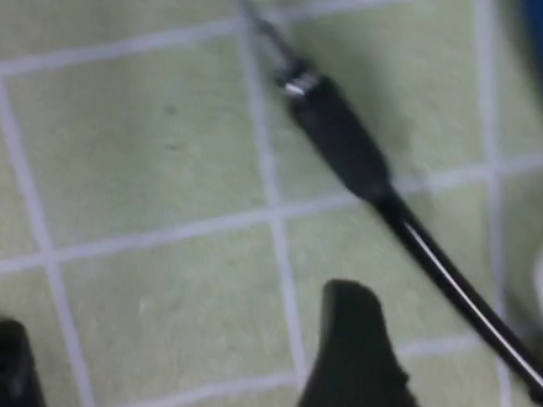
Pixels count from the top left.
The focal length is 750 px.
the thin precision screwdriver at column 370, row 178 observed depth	16 cm
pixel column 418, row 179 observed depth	17 cm
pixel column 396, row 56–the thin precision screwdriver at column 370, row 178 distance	3 cm
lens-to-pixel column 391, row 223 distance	17 cm
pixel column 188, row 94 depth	16 cm
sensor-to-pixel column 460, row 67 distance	16 cm
